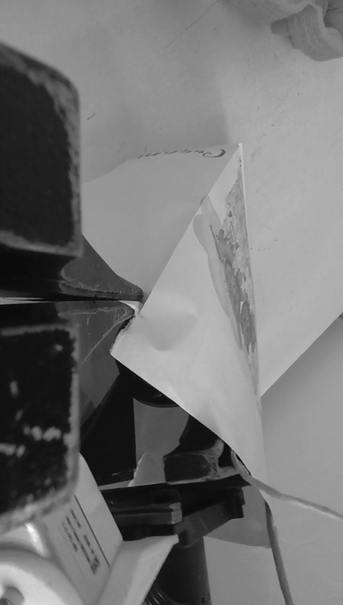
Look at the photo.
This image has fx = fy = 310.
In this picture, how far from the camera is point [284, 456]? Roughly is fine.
66 cm
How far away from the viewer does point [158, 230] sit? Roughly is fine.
18 cm
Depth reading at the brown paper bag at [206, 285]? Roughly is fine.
15 cm
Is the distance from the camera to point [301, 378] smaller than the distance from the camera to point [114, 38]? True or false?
false
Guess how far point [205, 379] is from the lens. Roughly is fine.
13 cm
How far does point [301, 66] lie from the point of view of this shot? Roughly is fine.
42 cm
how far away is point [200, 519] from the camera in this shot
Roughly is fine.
13 cm
